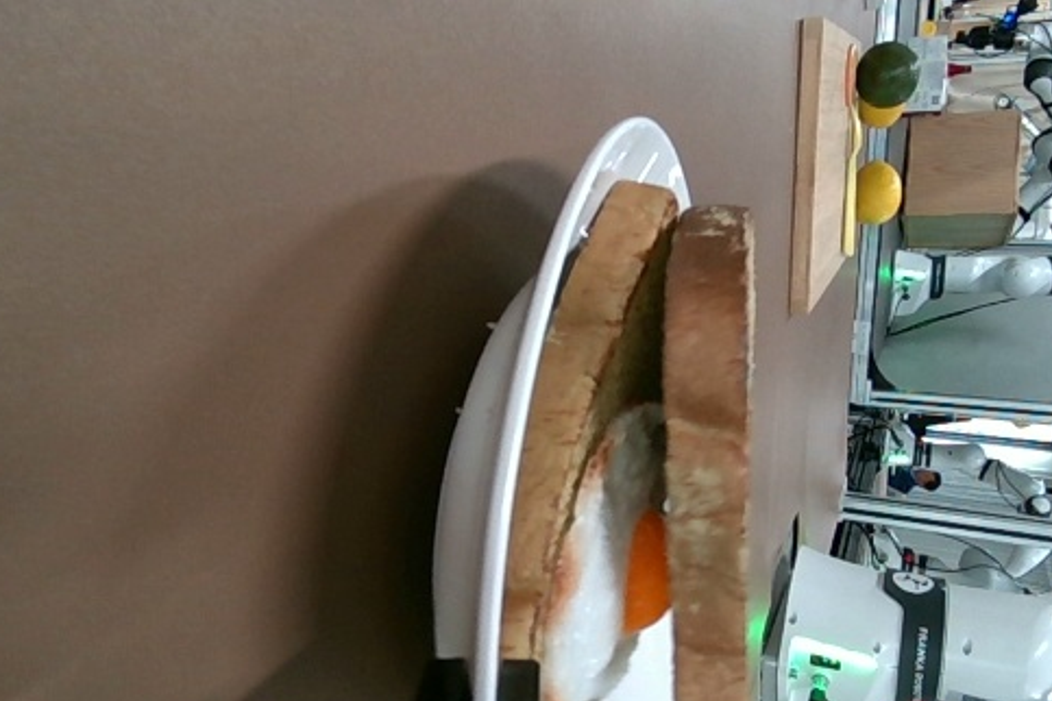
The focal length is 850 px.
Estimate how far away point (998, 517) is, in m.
1.382
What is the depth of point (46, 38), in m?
0.110
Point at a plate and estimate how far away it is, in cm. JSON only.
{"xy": [637, 151], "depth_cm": 20.6}
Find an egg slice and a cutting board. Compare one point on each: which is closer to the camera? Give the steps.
Egg slice: pixel (610, 571), depth ≈ 19.3 cm
Cutting board: pixel (824, 234), depth ≈ 77.3 cm
Compare the depths: 19.3 < 77.3
Closer to the camera: egg slice
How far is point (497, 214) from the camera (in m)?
0.227
